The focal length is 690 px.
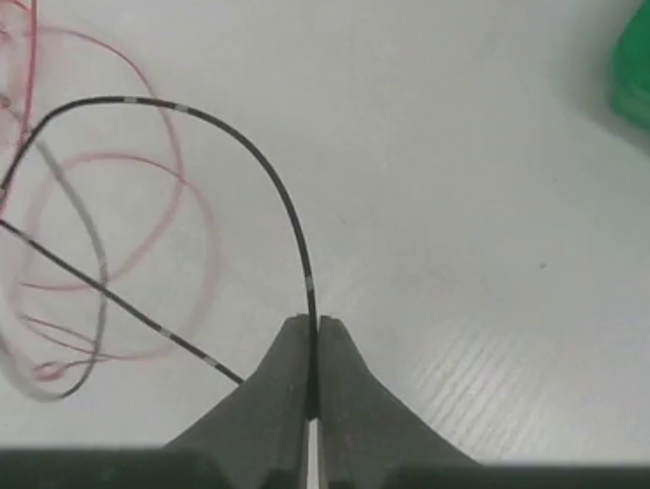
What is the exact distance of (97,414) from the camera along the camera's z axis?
1.112 ft

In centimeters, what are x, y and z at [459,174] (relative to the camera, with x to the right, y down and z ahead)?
(6.7, -3.5, 34.2)

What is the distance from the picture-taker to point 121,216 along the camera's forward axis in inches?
13.89

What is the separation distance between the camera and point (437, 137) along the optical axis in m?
0.35

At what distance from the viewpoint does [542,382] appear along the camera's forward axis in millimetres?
324

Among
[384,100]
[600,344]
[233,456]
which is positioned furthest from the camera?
[384,100]

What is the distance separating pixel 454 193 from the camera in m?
0.34

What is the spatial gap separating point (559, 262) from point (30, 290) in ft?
0.88

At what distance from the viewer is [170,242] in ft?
1.14

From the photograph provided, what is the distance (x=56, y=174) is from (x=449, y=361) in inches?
8.81

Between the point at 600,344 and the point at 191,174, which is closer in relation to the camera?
the point at 600,344

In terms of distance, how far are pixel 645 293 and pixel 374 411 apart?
0.903 ft

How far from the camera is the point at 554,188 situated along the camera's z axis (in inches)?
13.28

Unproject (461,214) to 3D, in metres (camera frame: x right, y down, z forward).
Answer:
(0.067, -0.015, 0.339)

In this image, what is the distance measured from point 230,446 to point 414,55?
304 mm

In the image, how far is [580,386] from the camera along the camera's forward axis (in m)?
0.32

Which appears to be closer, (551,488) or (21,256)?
(551,488)
